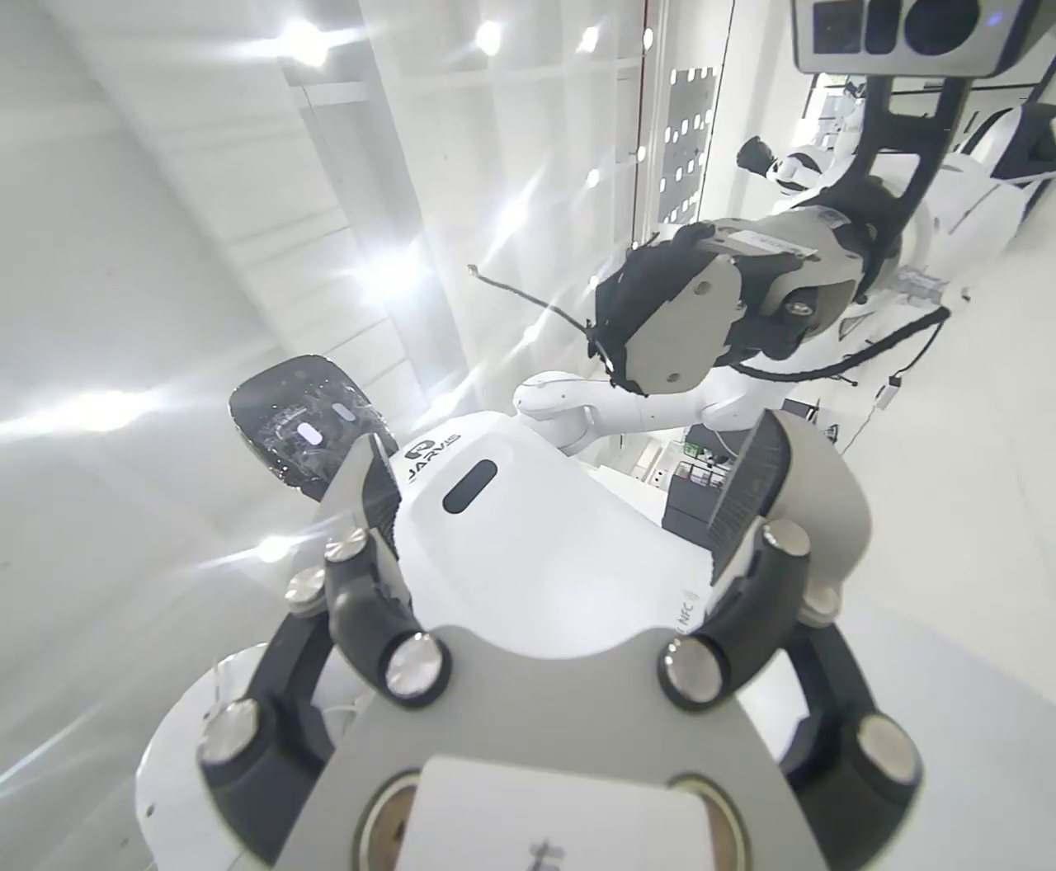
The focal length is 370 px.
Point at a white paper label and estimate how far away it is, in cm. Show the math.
Position in the image: (474, 815)
Opposite edges: (411, 813), (705, 813)
Apparent size = 705 - 411 = 294 px
Physical size ~ 3.7 cm
Distance = focal length * physical size / apparent size = 370 * 3.7 / 294 = 4.7 cm
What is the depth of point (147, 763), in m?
0.263
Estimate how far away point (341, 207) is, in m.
3.716
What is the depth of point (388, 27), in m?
3.519
